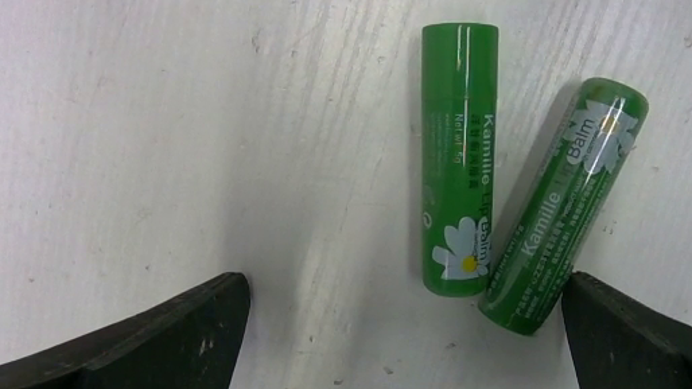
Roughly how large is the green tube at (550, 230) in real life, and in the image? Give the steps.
Physical size: about 6.8 cm
Endpoints: (503, 327), (621, 84)
Size in pixels = sqrt((621 - 503)^2 + (327 - 84)^2) = 270 px
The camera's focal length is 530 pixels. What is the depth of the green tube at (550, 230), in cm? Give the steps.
Distance = focal length * physical size / size in pixels = 530 * 6.8 / 270 = 13.3 cm
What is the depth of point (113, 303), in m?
0.150
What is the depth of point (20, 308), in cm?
15.0
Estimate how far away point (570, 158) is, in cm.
12.9
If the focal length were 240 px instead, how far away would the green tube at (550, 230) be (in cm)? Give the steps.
Distance = focal length * physical size / size in pixels = 240 * 6.8 / 270 = 6.0 cm
